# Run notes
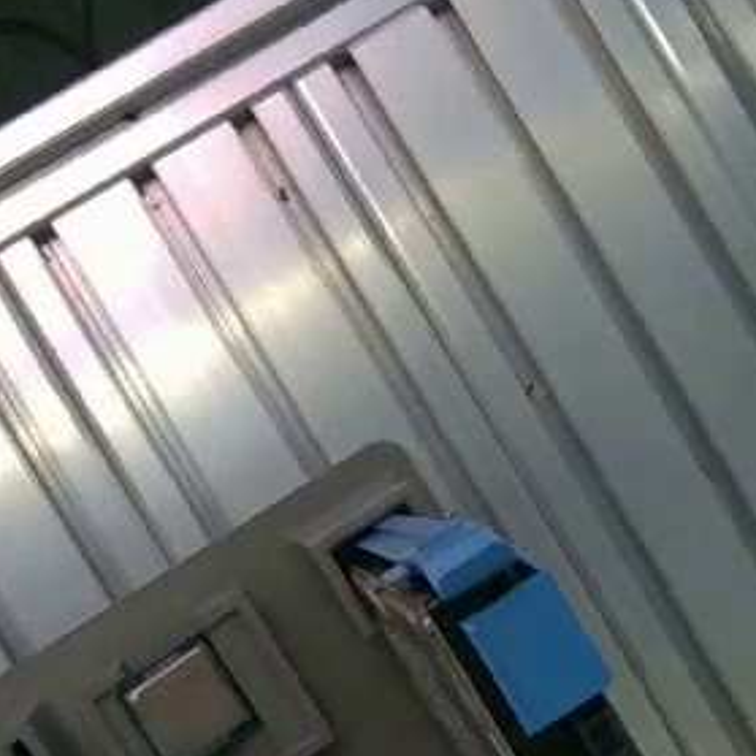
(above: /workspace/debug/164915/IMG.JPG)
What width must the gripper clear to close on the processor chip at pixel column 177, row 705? 3.2 cm
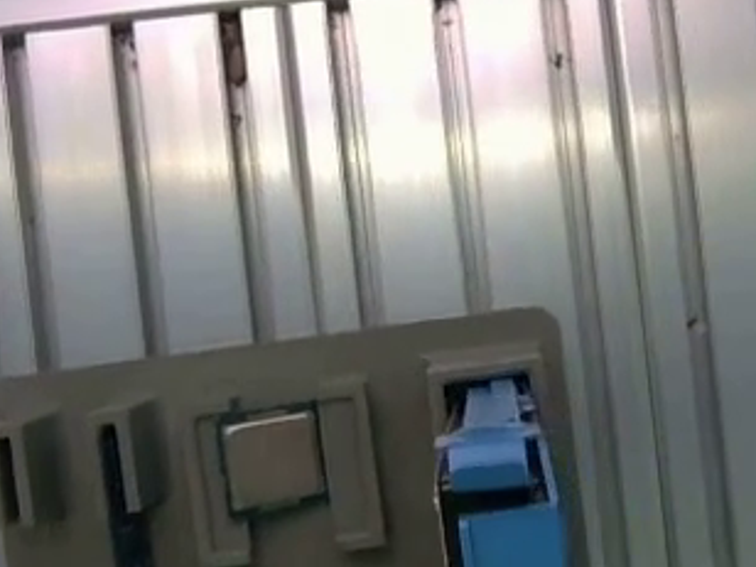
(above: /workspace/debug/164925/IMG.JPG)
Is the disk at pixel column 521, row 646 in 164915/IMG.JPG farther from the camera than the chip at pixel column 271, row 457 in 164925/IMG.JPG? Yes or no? no
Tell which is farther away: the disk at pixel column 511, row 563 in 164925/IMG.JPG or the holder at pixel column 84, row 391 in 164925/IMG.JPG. the holder
